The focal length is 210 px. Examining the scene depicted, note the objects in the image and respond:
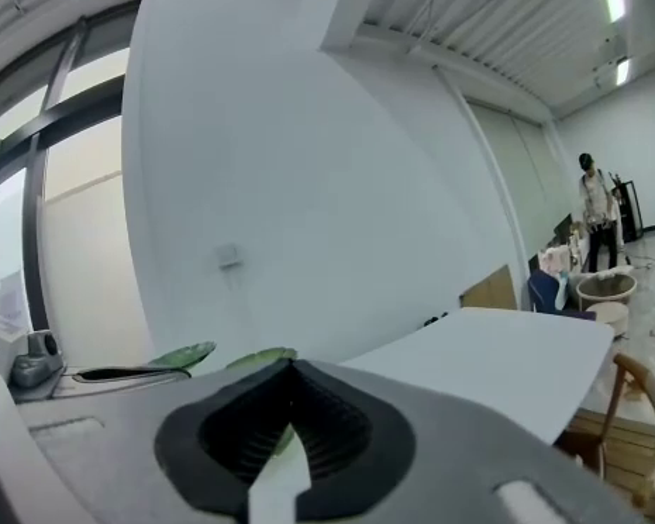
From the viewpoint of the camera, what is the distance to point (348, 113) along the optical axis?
1.006 meters

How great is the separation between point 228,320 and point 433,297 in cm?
96.0

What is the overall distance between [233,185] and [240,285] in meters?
0.406

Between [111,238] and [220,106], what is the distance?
922 mm

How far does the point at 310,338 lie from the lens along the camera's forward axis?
82.1 centimetres

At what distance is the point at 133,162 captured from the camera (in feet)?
1.990

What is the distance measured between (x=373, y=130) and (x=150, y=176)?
1118 mm

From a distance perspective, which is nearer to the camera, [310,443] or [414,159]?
[310,443]

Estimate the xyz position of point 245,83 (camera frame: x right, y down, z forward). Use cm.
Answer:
(-37.8, -91.0, 82.8)

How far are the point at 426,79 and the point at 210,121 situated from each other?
5.445 feet

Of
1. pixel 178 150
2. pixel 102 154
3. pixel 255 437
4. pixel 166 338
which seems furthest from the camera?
pixel 102 154

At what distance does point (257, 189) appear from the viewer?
80.4 cm

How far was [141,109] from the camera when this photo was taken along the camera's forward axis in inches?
24.99

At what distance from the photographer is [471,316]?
2.488 ft

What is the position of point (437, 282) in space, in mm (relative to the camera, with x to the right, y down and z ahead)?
(569, 106, 1072)

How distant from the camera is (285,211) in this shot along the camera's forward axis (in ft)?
2.741

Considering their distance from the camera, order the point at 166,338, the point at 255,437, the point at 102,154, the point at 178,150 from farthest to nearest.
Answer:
the point at 102,154 > the point at 178,150 > the point at 166,338 > the point at 255,437

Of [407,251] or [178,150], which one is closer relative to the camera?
[178,150]

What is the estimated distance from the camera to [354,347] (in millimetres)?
881

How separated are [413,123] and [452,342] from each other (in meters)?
1.236

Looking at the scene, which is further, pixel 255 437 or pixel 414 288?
pixel 414 288

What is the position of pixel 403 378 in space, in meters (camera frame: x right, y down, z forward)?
(0.216, 0.316, 0.545)

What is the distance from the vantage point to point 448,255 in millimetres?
1122
